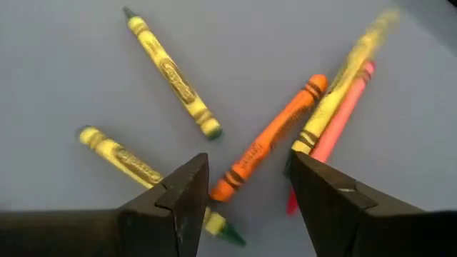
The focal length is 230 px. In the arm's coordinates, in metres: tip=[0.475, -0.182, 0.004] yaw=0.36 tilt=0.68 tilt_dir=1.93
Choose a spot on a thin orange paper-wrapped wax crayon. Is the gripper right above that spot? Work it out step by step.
Thin orange paper-wrapped wax crayon: pixel (271, 137)
Spot straight below the gripper: (250, 167)
Error right in the picture ≈ 0.010 m
Error up in the picture ≈ 0.015 m
Picture right, in the arm's axes = (cos(yaw), sin(yaw)) = (cos(0.36), sin(0.36)) = (0.936, 0.352)
Picture up, in the arm's axes = (-sin(yaw), cos(yaw)) = (-0.352, 0.936)
Move = error right × picture right + error up × picture up = 0.010 × (0.936, 0.352) + 0.015 × (-0.352, 0.936) = (0.004, 0.018) m
Goal = tip + move = (0.475, -0.182) + (0.004, 0.018) = (0.479, -0.164) m
Distance to move = √(0.004² + 0.018²) = 0.018 m
Lined up (within 0.02 m)? 0.018 < 0.02, so yes
